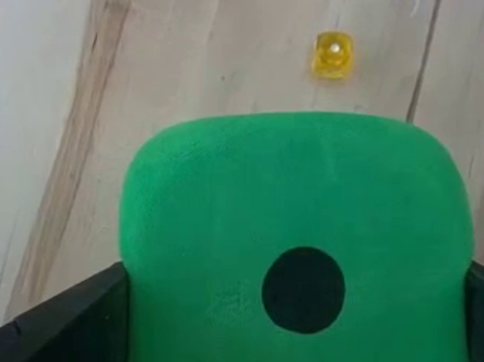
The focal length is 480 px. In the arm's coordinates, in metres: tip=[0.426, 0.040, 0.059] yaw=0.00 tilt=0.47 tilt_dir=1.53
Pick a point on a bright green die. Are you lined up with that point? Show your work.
Bright green die: pixel (294, 293)
Where the gripper would land: (298, 278)
Error right in the image ≈ -0.002 m
Error up in the image ≈ -0.003 m
Image right, in the arm's axes = (cos(yaw), sin(yaw)) = (cos(0.00), sin(0.00)) = (1.000, 0.000)
Image up, in the arm's axes = (-sin(yaw), cos(yaw)) = (0.000, 1.000)
Move = error right * image right + error up * image up = -0.002 * (1.000, 0.000) + (-0.003) * (0.000, 1.000) = (-0.002, -0.003) m
New position = tip + move = (0.426, 0.040) + (-0.002, -0.003) = (0.424, 0.037) m
Length of the move = sqrt((-0.002)^2 + (-0.003)^2) = 0.004 m
Lined up (within 0.02 m)? 0.004 < 0.02, so yes
